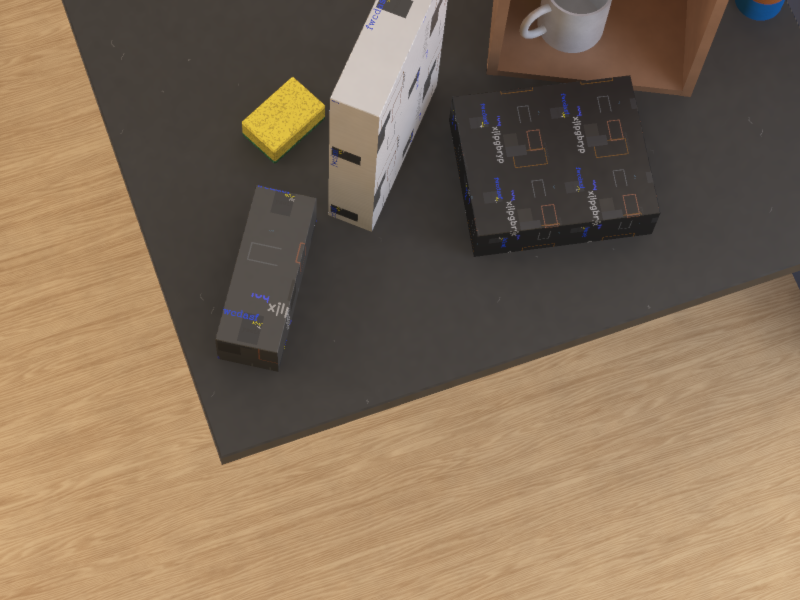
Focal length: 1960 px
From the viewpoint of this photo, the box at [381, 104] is 6.6 ft away.
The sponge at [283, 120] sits 7.6 ft from the camera.
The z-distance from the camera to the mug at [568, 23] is 7.6 ft.
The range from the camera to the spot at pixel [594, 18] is 7.6 ft.
